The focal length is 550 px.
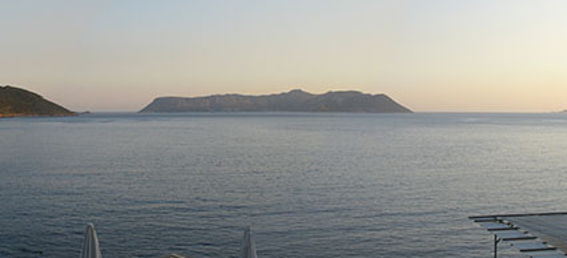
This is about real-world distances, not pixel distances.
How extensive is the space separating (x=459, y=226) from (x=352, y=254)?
11031 mm

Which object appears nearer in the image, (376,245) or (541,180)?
(376,245)

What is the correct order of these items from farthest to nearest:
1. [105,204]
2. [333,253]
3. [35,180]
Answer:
[35,180], [105,204], [333,253]

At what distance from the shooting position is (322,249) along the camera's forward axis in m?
32.3

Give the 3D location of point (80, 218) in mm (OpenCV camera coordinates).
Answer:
(-14987, 6642, 40306)

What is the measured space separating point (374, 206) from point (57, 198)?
28001 mm

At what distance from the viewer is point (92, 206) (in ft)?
147

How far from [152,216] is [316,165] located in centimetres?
3648

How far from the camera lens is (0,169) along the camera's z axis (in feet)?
240

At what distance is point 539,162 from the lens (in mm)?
79153

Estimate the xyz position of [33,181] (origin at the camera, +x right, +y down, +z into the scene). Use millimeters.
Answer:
(-27672, 5844, 60499)

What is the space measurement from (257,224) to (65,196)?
70.9 feet

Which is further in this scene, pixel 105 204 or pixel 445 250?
pixel 105 204

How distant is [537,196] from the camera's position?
51507mm

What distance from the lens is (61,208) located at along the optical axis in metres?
44.7

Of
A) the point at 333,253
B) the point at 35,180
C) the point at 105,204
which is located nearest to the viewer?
the point at 333,253

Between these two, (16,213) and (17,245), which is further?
(16,213)

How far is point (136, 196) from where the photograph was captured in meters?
49.6

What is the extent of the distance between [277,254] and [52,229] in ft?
54.6

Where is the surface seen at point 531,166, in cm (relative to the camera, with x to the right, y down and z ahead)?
(3288, 507, 7418)

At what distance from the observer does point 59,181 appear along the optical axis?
59957 millimetres

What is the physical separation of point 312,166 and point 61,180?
101 ft

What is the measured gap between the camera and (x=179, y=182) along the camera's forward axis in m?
57.1
